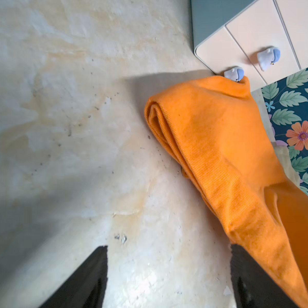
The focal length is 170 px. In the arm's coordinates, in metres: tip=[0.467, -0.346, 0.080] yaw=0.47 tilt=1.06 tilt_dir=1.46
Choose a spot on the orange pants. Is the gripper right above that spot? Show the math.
Orange pants: pixel (223, 150)
Where the gripper would land: (120, 244)
Offset right in the image ≈ 0.079 m
Offset up in the image ≈ 0.081 m
Image right, in the arm's axes = (cos(yaw), sin(yaw)) = (cos(0.47), sin(0.47)) = (0.892, 0.453)
Image up, in the arm's axes = (-sin(yaw), cos(yaw)) = (-0.453, 0.892)
Move = offset right · image right + offset up · image up = 0.079 · (0.892, 0.453) + 0.081 · (-0.453, 0.892) = (0.034, 0.108) m
New position = tip + move = (0.467, -0.346) + (0.034, 0.108) = (0.501, -0.238) m
Distance to move = √(0.034² + 0.108²) = 0.113 m
Lined up (within 0.02 m)? 0.113 ≥ 0.02, so no
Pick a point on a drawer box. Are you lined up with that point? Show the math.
Drawer box: pixel (268, 32)
Where the gripper would land: (120, 244)
Offset right in the image ≈ 0.133 m
Offset up in the image ≈ 0.241 m
Image right, in the arm's axes = (cos(yaw), sin(yaw)) = (cos(0.47), sin(0.47)) = (0.892, 0.453)
Image up, in the arm's axes = (-sin(yaw), cos(yaw)) = (-0.453, 0.892)
Move = offset right · image right + offset up · image up = 0.133 · (0.892, 0.453) + 0.241 · (-0.453, 0.892) = (0.009, 0.275) m
New position = tip + move = (0.467, -0.346) + (0.009, 0.275) = (0.476, -0.071) m
Distance to move = √(0.009² + 0.275²) = 0.275 m
Lined up (within 0.02 m)? 0.275 ≥ 0.02, so no
